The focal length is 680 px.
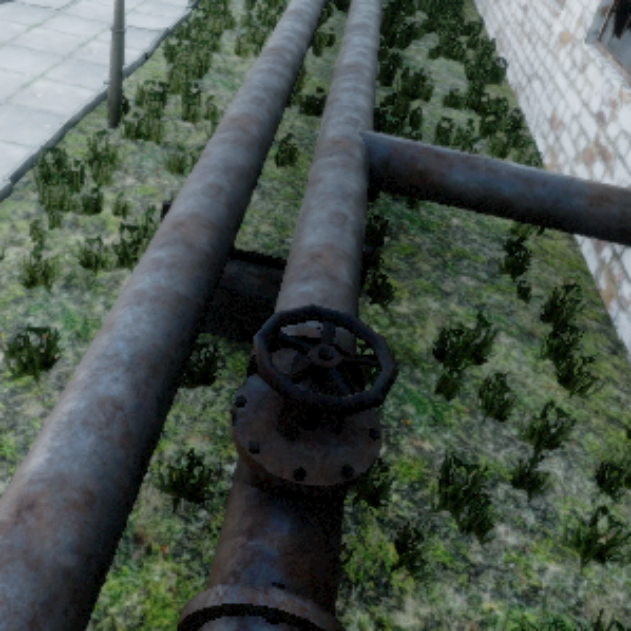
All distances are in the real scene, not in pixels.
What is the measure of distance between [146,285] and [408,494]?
2.41 metres

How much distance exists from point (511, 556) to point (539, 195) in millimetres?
3475

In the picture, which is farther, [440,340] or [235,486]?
[440,340]

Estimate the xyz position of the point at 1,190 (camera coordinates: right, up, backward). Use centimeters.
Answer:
(-324, 130, -667)

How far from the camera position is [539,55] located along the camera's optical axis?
452 inches

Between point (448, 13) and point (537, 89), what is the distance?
610 cm

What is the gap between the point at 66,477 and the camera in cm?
315

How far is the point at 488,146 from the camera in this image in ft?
33.1

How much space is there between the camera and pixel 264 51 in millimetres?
8249

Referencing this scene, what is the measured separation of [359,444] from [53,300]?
11.8ft

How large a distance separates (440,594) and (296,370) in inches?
91.6

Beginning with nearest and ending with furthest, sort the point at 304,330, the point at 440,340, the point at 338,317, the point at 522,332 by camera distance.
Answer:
the point at 338,317
the point at 304,330
the point at 440,340
the point at 522,332

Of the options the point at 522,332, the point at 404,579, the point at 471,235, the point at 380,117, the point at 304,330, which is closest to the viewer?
the point at 304,330

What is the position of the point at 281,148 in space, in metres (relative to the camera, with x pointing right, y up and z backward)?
(-0.44, 2.16, -8.37)

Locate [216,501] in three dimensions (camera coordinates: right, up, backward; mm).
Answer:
(-676, -1192, -4752)

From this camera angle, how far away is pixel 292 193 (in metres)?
8.08

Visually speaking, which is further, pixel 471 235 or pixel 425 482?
pixel 471 235

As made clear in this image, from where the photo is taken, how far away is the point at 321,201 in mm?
5541

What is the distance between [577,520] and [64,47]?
9.65 meters

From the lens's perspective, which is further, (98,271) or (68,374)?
(98,271)

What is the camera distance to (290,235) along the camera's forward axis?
290 inches

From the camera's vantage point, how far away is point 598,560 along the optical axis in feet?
16.6

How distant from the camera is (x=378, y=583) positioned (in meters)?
4.58
